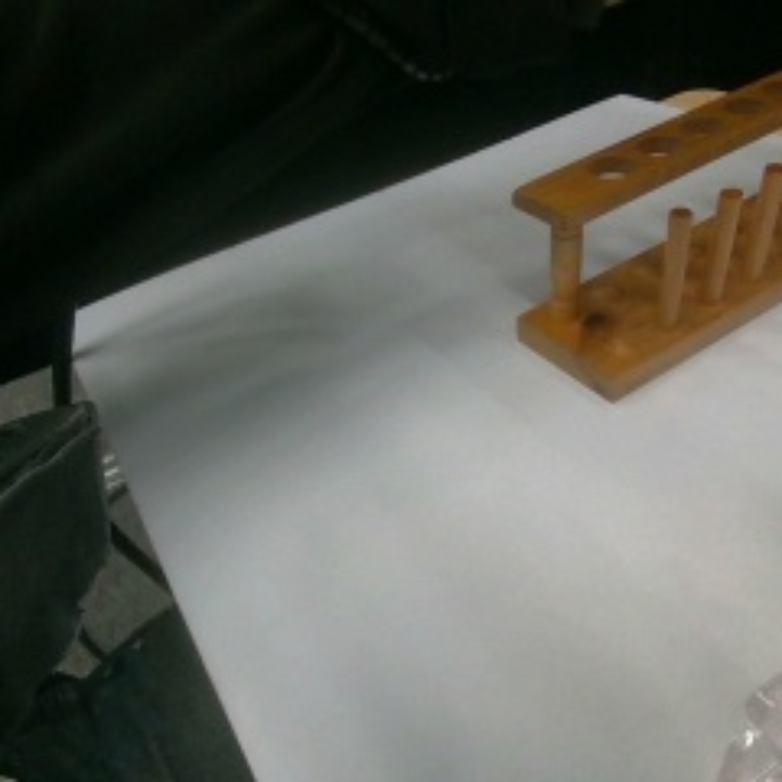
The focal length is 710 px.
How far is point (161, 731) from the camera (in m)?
0.304
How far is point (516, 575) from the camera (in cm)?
26.3
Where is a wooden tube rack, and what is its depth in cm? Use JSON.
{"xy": [620, 324], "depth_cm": 34.4}
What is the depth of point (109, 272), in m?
0.288
